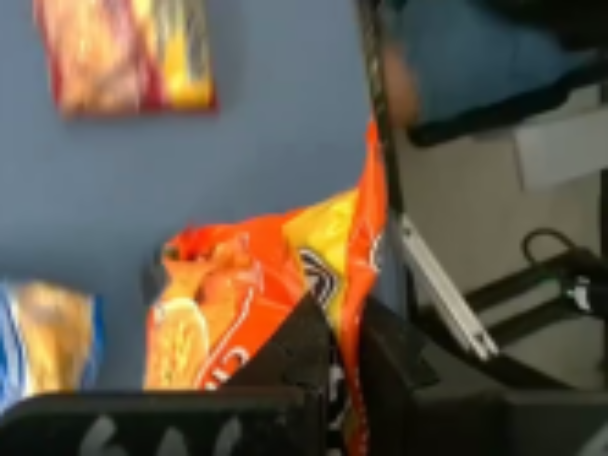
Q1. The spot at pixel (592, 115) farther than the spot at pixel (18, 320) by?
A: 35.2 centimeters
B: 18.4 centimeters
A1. A

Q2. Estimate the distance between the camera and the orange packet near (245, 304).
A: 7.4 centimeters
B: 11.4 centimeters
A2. B

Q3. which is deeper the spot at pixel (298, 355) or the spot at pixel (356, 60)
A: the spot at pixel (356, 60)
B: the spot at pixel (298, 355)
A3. A

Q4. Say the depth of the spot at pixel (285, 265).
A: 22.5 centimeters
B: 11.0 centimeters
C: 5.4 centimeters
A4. B

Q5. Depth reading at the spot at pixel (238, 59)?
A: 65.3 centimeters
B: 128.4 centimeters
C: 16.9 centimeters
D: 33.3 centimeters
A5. D

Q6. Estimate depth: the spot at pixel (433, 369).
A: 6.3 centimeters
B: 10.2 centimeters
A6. A

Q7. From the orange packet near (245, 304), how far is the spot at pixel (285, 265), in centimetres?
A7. 1.6 centimeters

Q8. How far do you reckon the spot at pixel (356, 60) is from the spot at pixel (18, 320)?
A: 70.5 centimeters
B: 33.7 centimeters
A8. B

